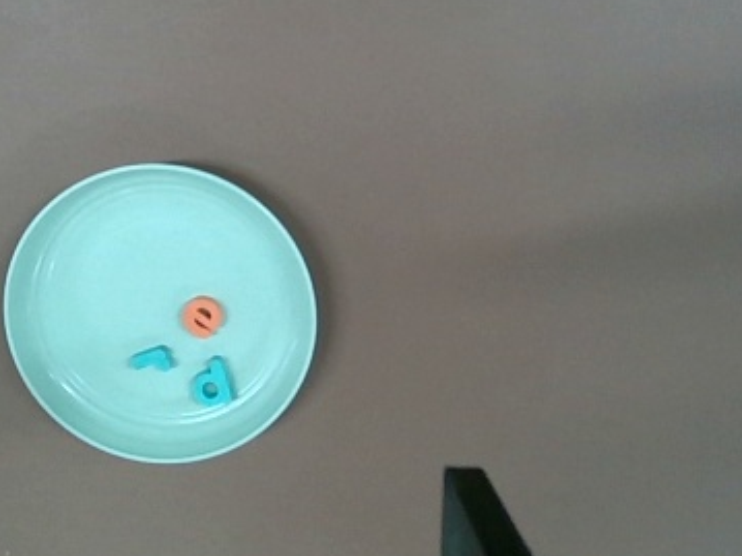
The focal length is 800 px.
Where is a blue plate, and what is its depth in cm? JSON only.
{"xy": [160, 292], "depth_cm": 52.2}
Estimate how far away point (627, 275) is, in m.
0.504
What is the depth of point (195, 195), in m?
0.502
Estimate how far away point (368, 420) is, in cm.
53.4
